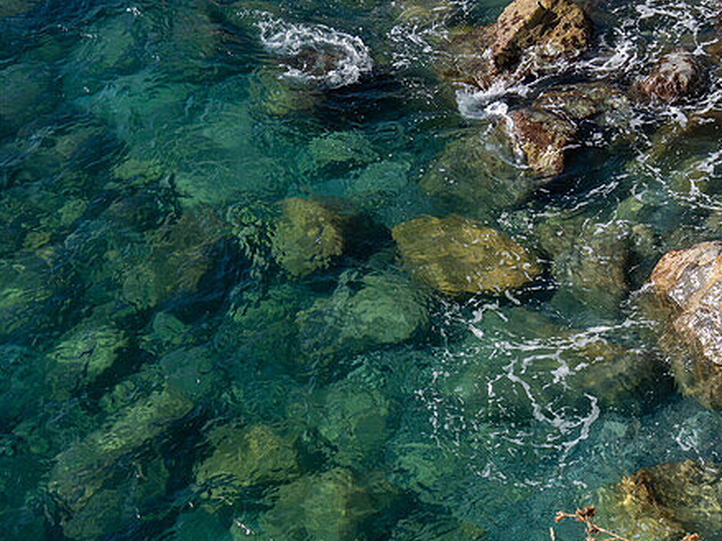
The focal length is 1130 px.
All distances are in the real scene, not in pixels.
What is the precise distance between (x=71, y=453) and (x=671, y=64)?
6134mm

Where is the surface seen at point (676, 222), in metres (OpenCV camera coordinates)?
(2.61, -0.39, 9.06)

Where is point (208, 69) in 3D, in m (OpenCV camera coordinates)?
(-1.47, -1.97, 11.25)

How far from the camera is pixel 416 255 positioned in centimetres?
922

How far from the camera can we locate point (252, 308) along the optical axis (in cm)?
910

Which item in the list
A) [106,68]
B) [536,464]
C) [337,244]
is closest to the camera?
[536,464]

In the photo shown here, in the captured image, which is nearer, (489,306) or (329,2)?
(489,306)

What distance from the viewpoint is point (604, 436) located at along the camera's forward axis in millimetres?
7809

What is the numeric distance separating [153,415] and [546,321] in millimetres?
2990

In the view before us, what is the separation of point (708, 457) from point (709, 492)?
0.98 ft

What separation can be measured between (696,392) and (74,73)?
22.4 ft

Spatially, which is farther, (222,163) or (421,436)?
(222,163)

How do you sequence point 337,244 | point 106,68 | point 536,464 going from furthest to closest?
point 106,68 → point 337,244 → point 536,464

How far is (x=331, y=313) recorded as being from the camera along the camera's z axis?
353 inches

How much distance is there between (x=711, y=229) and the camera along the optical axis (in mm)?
8942

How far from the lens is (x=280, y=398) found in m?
8.47

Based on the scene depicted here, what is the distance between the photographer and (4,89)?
36.8 ft

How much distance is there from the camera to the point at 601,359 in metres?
8.22

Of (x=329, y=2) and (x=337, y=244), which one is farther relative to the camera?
(x=329, y=2)

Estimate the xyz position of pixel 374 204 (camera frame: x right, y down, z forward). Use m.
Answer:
(0.13, -0.57, 9.72)

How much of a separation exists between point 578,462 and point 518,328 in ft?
4.24

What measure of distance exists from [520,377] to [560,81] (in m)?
3.39

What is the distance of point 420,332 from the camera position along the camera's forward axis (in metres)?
8.73
